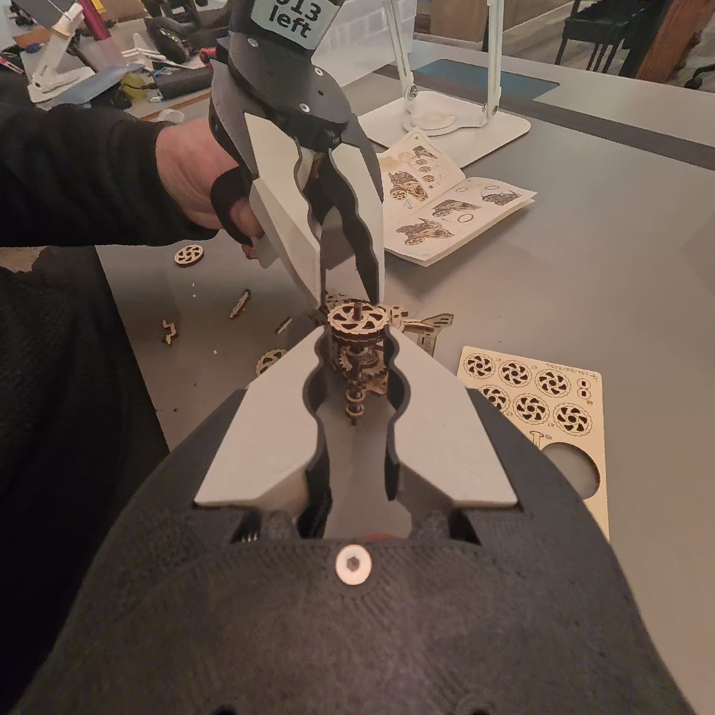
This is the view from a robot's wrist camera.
1. Is pixel (149, 83) nearer to the camera than the open booklet located at (445, 205), or the other way round?
the open booklet located at (445, 205)
2. Is pixel (305, 80) nearer to the camera than pixel (102, 447), or the other way round?
pixel (305, 80)
3. Is pixel (84, 500) nearer to the camera than pixel (132, 318), or the other way round?
pixel (84, 500)
4. Is pixel (314, 375) nearer to the camera than pixel (378, 485), or the other way round?
pixel (314, 375)
5. Give an estimate of the distance between the open booklet located at (445, 205) and pixel (314, 375).
11.3 inches
